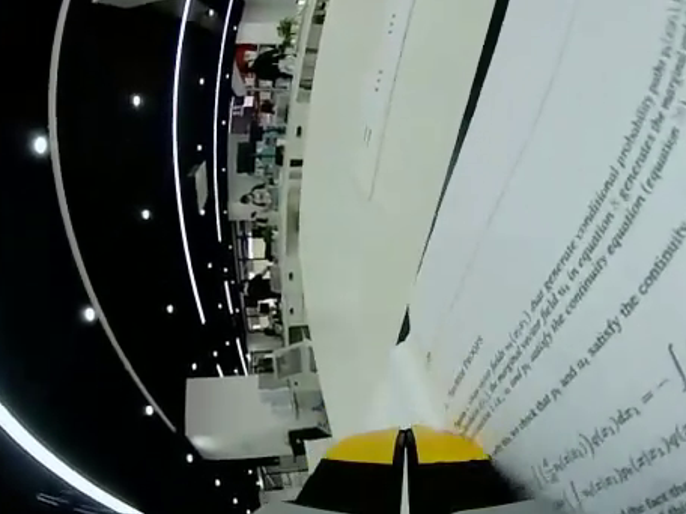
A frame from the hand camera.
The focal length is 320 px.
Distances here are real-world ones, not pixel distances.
**How far are the spot at pixel (554, 253) and the spot at pixel (352, 409) from each other?**
Approx. 33.0 centimeters.

**What depth does the camera see the spot at pixel (611, 374) at?**
Approx. 4.2 centimeters.

**How much distance separates the camera from the spot at pixel (349, 200)?**
Approx. 31.4 centimeters.

**please estimate depth for the spot at pixel (531, 463)**
Approx. 6.0 centimeters.

**How much distance separates the camera from the spot at pixel (554, 253)?**
Approx. 6.3 centimeters.

**Which one is less deep in the scene, the spot at pixel (512, 80) or the spot at pixel (352, 409)?**
The spot at pixel (512, 80).

**Give me the depth of the spot at pixel (148, 409).**
Approx. 305.8 centimeters.

